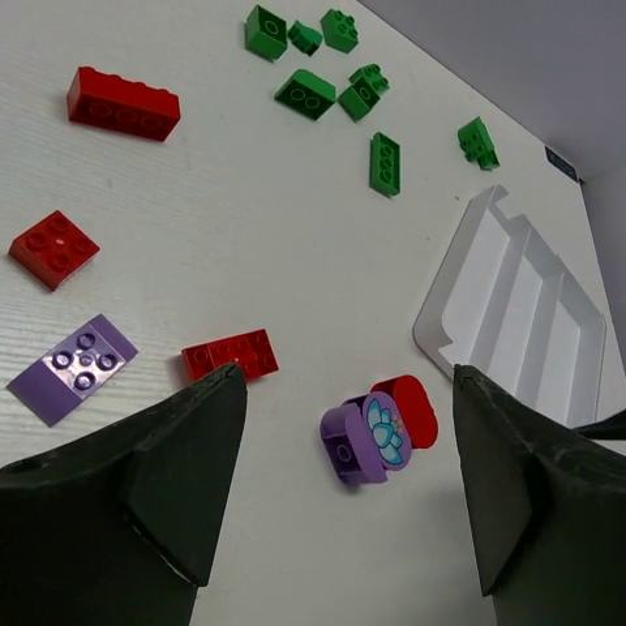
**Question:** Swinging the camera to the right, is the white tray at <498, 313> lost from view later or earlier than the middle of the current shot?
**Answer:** Later.

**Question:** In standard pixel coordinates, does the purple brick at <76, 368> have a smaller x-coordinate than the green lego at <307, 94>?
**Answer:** Yes.

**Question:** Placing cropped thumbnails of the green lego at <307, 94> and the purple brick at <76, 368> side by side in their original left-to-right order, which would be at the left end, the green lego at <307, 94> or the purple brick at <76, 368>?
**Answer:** The purple brick.

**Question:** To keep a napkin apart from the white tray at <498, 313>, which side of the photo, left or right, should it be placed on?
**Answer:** Left.

